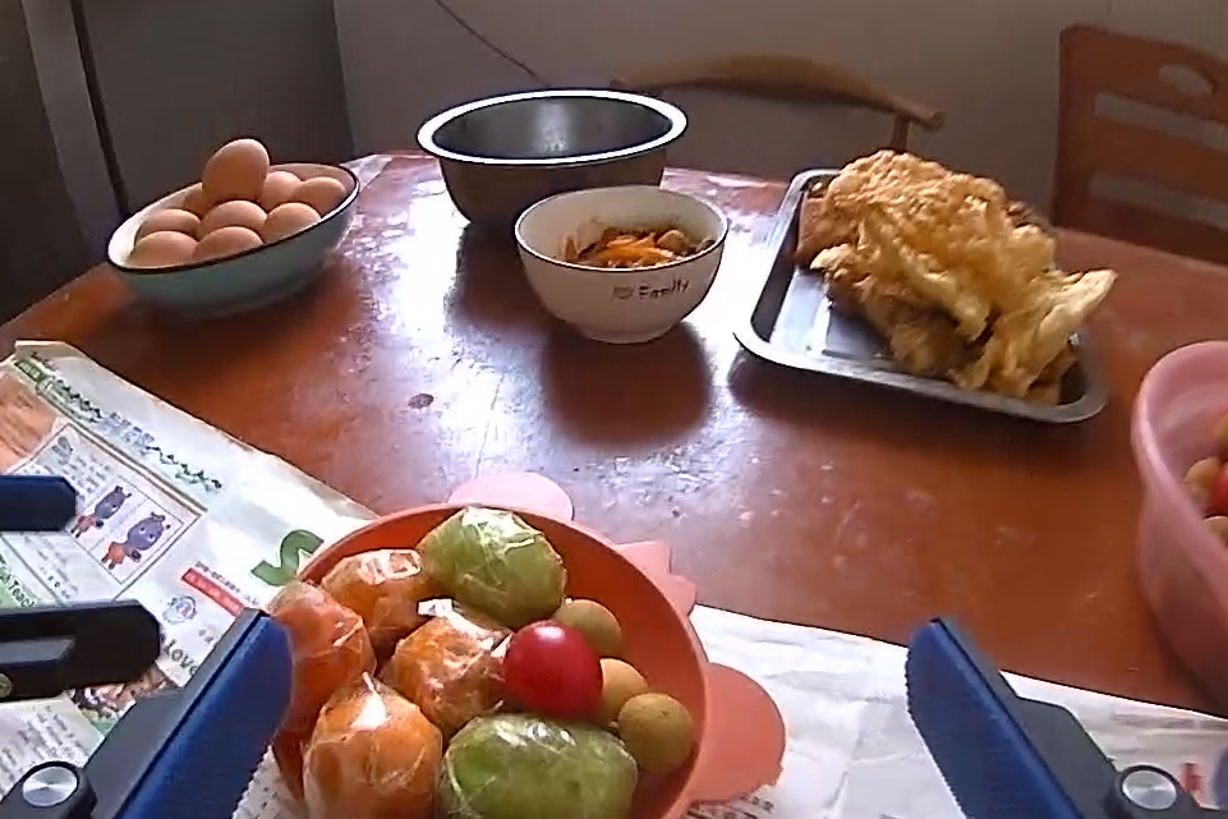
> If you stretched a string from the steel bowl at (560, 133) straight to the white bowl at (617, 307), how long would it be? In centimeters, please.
They're about 28.1 cm apart.
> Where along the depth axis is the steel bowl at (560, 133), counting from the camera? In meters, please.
Estimated at 0.610 m.
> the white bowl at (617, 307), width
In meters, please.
Looks like 0.100 m.
